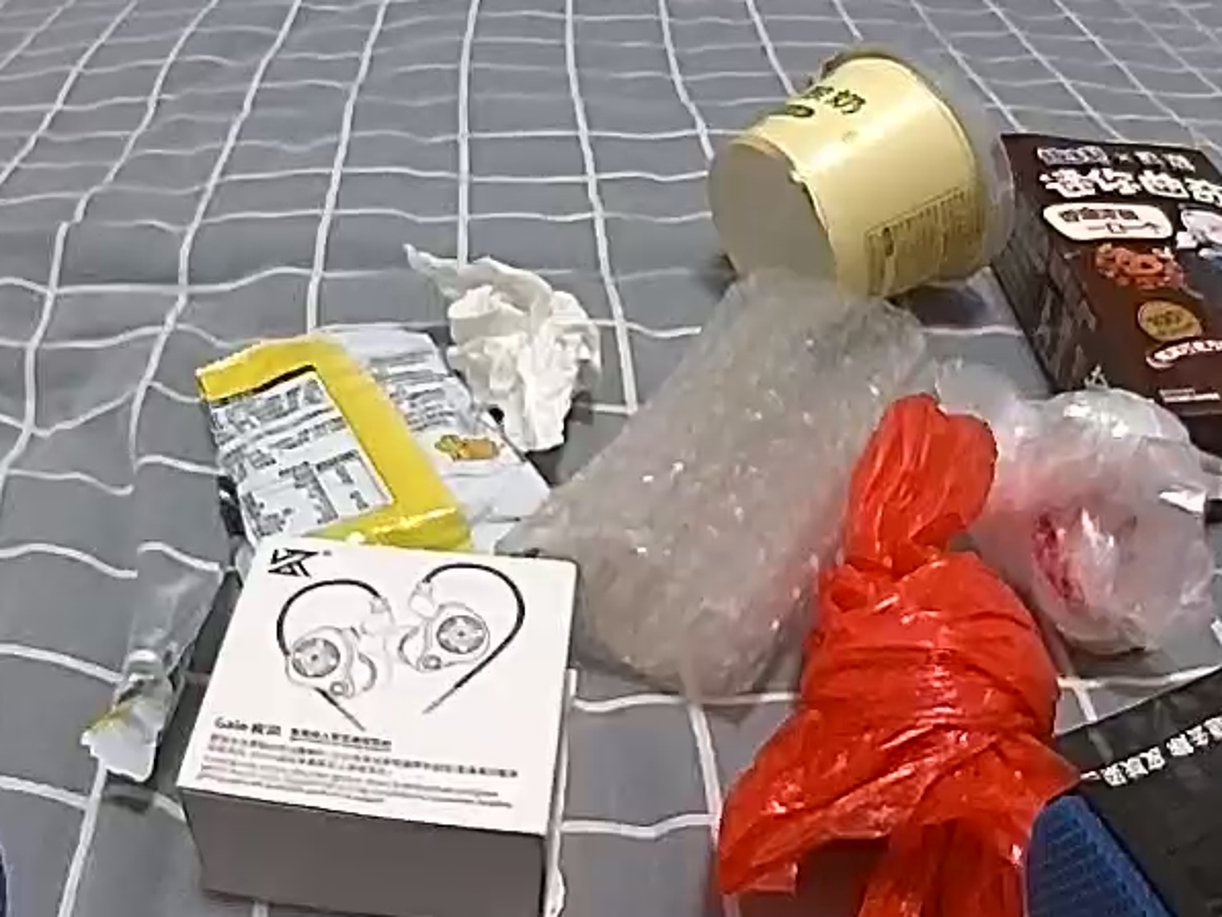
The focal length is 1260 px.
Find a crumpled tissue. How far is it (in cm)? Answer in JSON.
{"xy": [515, 335], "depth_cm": 36.2}
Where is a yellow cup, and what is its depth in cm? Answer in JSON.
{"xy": [864, 202], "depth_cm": 36.1}
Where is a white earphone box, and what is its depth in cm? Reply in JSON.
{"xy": [392, 735], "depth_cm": 23.5}
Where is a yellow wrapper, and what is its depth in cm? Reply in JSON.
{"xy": [331, 437], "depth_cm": 33.8}
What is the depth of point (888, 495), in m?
0.285
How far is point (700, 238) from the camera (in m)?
0.447
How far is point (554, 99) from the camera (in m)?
0.544
